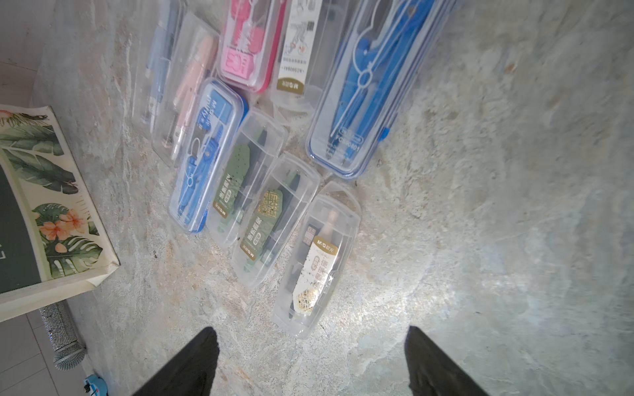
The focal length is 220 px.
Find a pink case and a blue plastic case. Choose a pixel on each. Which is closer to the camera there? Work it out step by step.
Pink case: pixel (256, 17), depth ≈ 17.6 cm
Blue plastic case: pixel (221, 108), depth ≈ 21.1 cm
Comparison: 17.6 < 21.1
Closer to the camera: pink case
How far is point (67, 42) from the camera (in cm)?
33.8
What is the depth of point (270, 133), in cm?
19.9
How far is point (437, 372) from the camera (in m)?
0.070
